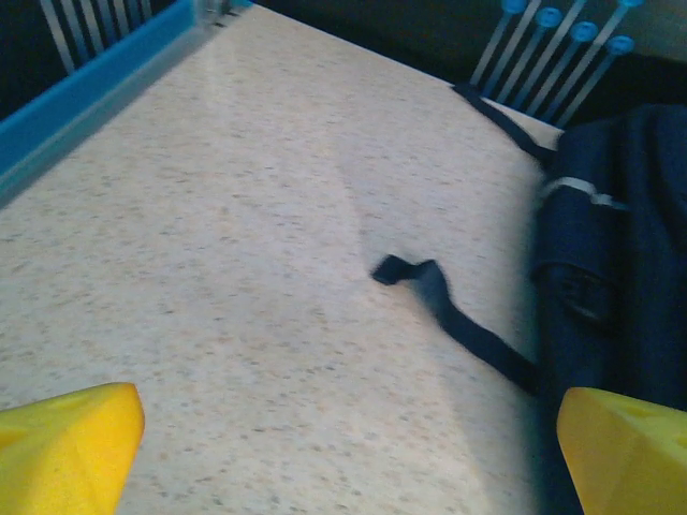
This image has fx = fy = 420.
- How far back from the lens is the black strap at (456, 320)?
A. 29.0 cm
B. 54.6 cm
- A.
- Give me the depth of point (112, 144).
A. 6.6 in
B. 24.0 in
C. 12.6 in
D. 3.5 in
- C.
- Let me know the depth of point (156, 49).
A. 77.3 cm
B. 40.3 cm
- B.
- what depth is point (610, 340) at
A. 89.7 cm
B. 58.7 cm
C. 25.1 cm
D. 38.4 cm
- C.
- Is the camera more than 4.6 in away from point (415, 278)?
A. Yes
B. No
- A.
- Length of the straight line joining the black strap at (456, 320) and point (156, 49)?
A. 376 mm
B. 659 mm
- A.
